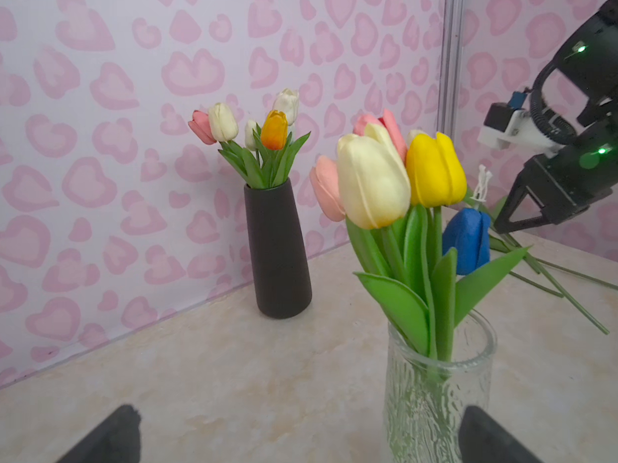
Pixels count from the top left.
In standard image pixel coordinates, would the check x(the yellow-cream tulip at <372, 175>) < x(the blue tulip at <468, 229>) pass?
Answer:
yes
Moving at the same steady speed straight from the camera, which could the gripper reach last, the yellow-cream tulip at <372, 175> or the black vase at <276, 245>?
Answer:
the black vase
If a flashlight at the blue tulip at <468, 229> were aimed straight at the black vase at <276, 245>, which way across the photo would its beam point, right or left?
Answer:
left
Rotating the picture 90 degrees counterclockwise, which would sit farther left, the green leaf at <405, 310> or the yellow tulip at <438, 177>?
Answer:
the yellow tulip
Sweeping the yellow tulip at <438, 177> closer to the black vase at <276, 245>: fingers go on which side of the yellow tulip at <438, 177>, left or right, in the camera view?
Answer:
right
